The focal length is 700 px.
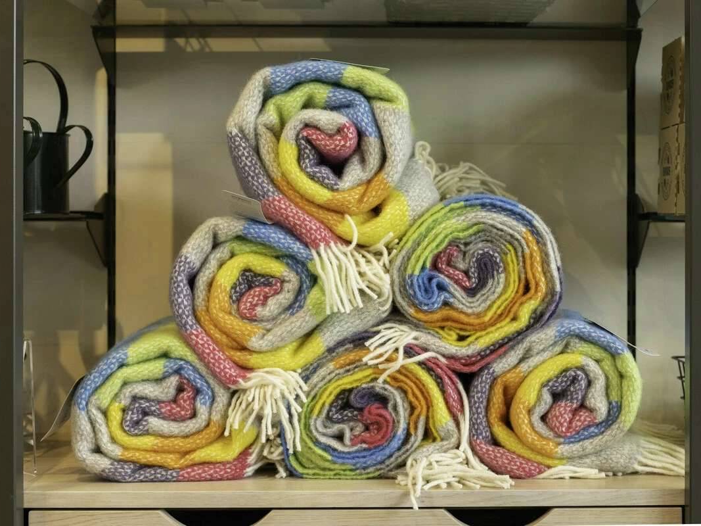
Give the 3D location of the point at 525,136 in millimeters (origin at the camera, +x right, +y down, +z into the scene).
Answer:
(293, -212, 1174)

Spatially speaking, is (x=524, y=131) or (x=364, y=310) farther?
(x=524, y=131)

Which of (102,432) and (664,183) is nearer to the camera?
(102,432)

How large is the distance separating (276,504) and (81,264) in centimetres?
57

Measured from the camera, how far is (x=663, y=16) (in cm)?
109

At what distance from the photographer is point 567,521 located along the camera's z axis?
0.84 metres

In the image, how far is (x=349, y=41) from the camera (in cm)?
116

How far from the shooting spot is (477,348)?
2.92 ft

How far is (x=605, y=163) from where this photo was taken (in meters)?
1.18

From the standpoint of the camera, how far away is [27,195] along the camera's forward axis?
997 millimetres

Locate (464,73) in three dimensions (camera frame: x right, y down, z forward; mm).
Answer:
(190, -317, 1168)

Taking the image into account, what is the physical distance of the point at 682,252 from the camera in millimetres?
1110

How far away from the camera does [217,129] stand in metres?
1.18

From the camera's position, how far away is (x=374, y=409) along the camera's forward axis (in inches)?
35.3

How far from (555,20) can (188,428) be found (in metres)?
0.83

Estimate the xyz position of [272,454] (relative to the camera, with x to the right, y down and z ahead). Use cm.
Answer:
(-10, 25, 90)

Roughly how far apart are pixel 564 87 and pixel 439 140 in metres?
0.23

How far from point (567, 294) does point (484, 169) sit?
255 mm

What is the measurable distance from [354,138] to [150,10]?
1.57ft

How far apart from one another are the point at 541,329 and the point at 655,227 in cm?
40

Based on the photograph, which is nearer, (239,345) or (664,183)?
(239,345)
